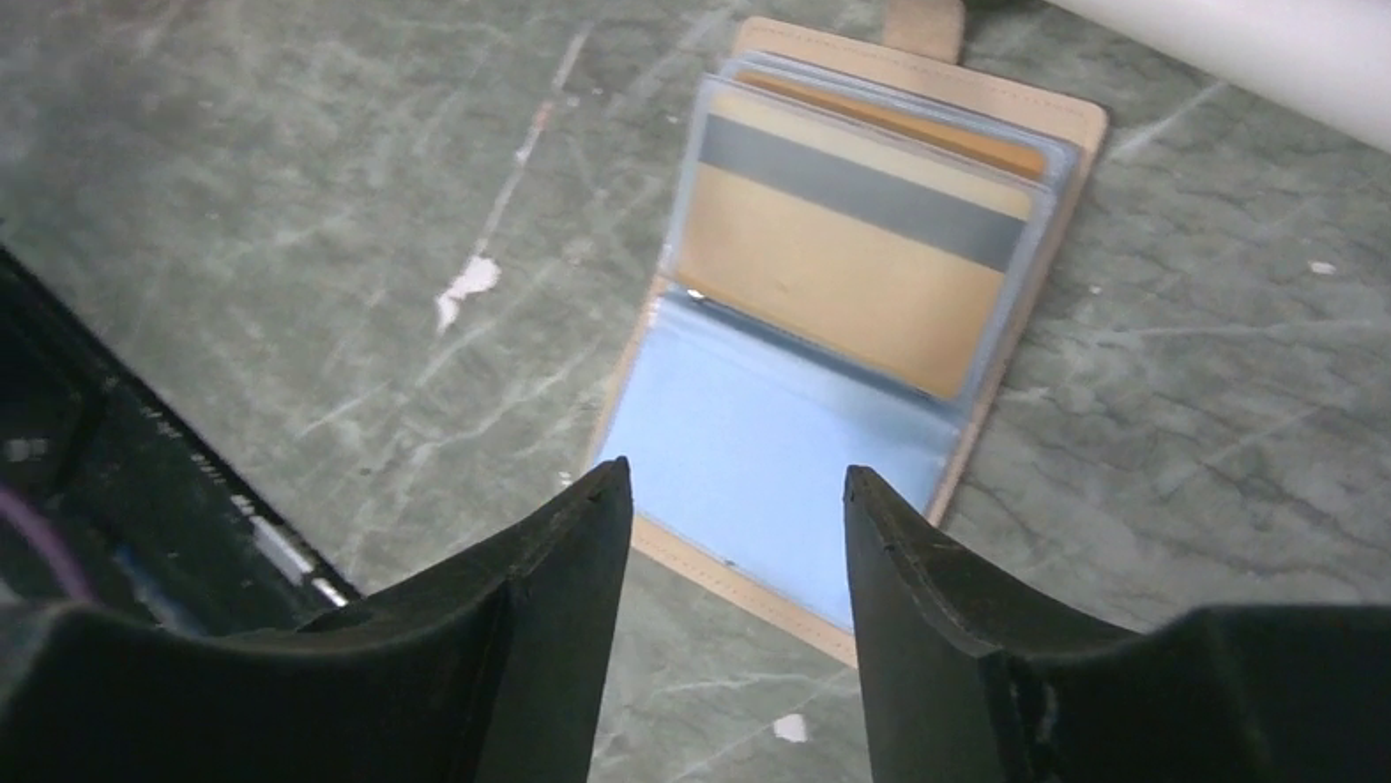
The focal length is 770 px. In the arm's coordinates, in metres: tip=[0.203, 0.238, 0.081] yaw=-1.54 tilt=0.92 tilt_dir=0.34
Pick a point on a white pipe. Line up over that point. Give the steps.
White pipe: at (1360, 59)
Where the gripper would land: (830, 451)
Offset right in the picture ~ 0.115 m
Offset up in the picture ~ 0.084 m
Picture right, in the arm's axes = (cos(yaw), sin(yaw)) = (cos(-1.54), sin(-1.54)) = (0.031, -1.000)
Picture up, in the arm's axes = (-sin(yaw), cos(yaw)) = (1.000, 0.031)
Move = offset right * picture right + offset up * picture up = 0.115 * (0.031, -1.000) + 0.084 * (1.000, 0.031) = (0.088, -0.112) m
Target = tip + move = (0.203, 0.238) + (0.088, -0.112) = (0.291, 0.126) m
Length of the move = sqrt(0.088**2 + (-0.112)**2) = 0.142 m
Lined up already (within 0.02 m)? 0.142 >= 0.02, so no
